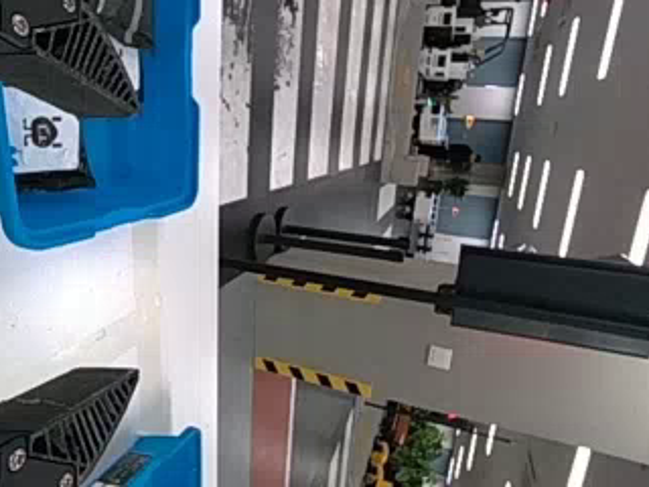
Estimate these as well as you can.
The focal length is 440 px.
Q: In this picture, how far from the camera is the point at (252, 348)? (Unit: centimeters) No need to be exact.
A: The camera is 288 cm from the point at (252, 348).
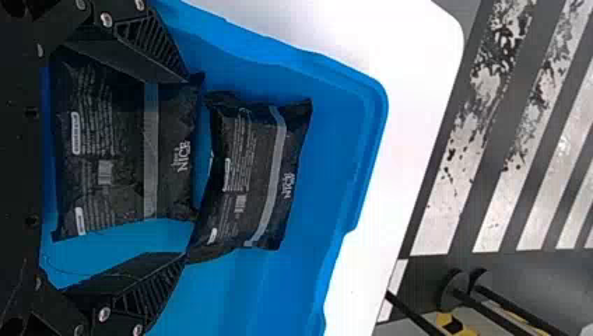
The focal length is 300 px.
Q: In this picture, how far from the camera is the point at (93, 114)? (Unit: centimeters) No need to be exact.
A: The camera is 18 cm from the point at (93, 114).
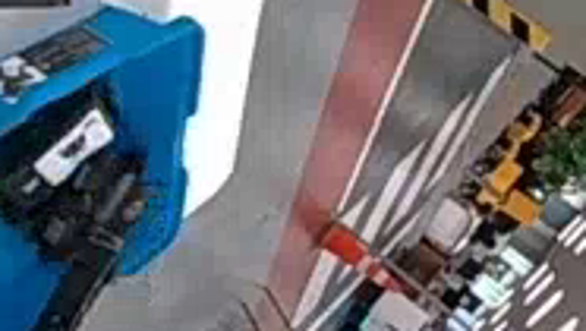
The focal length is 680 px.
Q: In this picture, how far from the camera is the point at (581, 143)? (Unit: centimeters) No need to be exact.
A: The camera is 1063 cm from the point at (581, 143).
